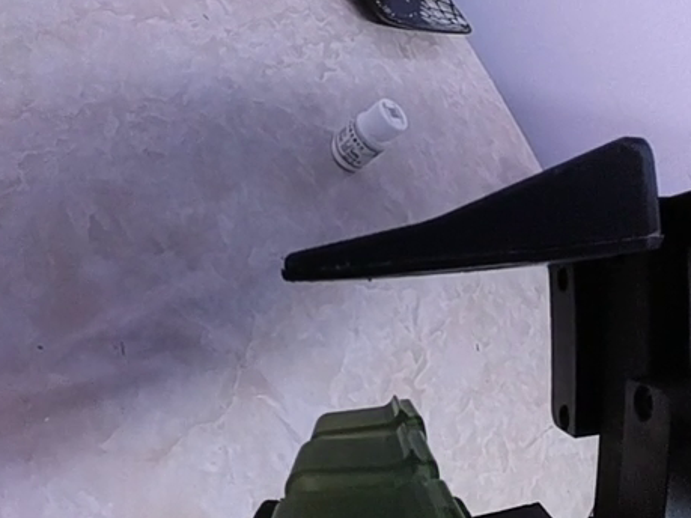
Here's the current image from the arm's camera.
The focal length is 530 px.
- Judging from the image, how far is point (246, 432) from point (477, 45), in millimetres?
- 649 millimeters
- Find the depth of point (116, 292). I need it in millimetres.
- 223 millimeters
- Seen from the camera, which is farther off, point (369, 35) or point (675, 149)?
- point (675, 149)
